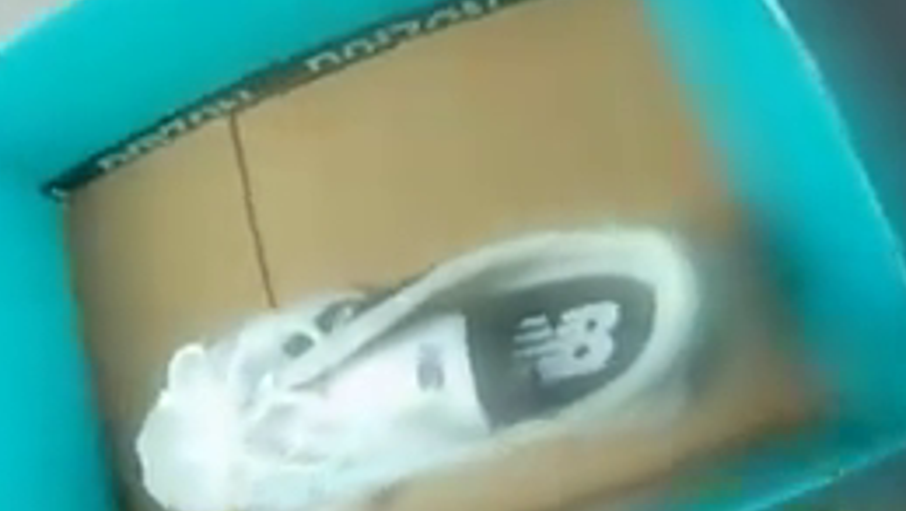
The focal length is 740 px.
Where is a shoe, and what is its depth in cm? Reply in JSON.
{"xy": [330, 400], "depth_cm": 28.9}
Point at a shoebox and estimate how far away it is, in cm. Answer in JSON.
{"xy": [494, 26], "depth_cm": 40.4}
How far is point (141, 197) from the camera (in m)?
0.412
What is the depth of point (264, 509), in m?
0.316
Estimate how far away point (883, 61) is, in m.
0.378
